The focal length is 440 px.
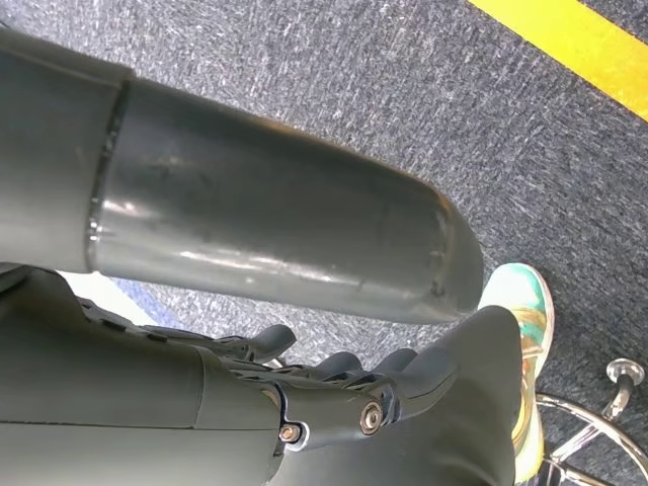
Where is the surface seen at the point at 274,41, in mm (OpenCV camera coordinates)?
(-79, -329, 714)

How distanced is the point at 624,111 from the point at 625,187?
96 mm

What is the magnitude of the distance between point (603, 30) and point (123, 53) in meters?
0.842

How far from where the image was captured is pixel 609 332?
0.629 meters

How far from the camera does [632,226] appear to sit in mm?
557

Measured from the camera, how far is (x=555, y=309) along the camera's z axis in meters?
0.656

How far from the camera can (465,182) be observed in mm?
650

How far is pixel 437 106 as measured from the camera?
0.625 meters

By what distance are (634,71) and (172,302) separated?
107.2cm

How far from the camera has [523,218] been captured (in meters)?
0.625

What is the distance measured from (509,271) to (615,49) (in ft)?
1.049

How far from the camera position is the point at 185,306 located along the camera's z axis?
44.84 inches

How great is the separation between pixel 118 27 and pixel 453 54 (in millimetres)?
663

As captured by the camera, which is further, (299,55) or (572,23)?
(299,55)

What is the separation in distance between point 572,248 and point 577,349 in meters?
0.174

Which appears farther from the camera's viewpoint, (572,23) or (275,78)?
(275,78)

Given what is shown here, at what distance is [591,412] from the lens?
63.4 cm

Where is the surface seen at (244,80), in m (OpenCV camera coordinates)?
(-0.139, -0.285, 0.773)

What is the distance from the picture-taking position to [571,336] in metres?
0.661

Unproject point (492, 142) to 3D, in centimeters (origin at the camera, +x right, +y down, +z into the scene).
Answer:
(23.8, -14.2, 60.6)
